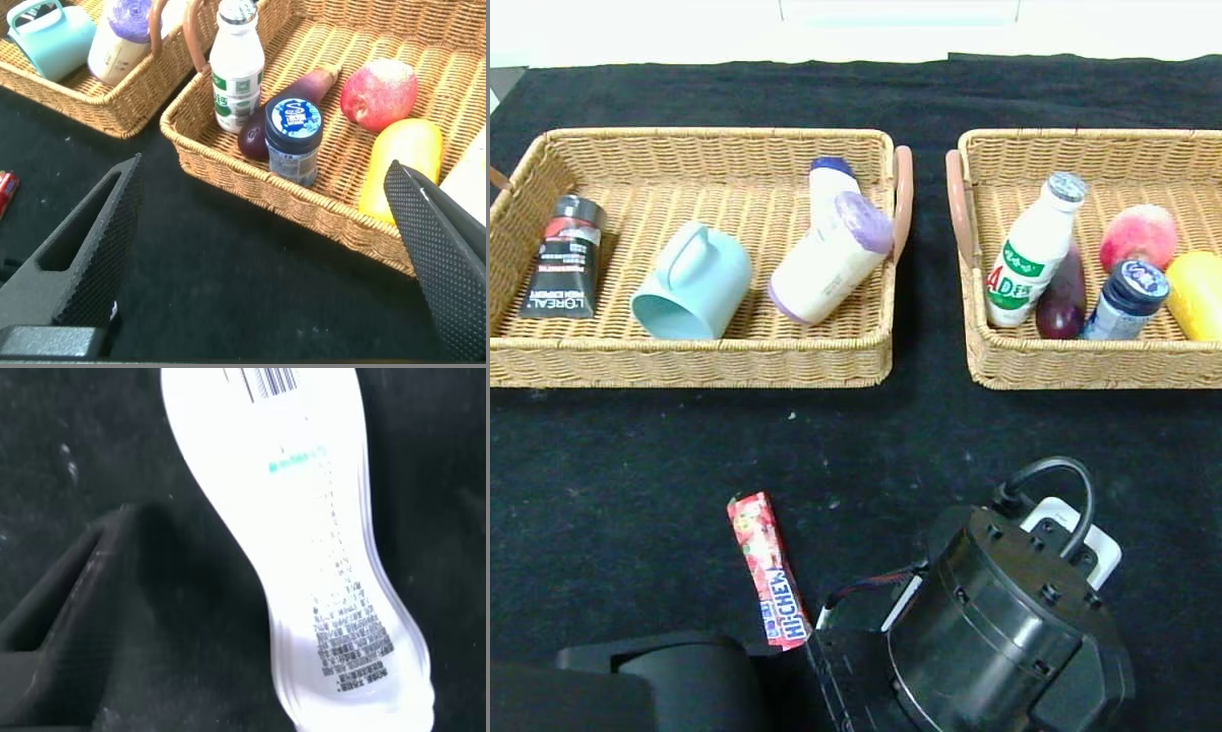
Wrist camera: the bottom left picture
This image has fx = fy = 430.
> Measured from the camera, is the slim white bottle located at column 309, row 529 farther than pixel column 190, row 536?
nope
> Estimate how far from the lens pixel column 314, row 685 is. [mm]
about 114 mm
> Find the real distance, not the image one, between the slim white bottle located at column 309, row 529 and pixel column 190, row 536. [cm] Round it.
about 4 cm
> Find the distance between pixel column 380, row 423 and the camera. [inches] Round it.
about 5 in
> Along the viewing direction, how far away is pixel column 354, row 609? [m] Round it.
about 0.11 m
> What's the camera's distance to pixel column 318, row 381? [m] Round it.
about 0.10 m
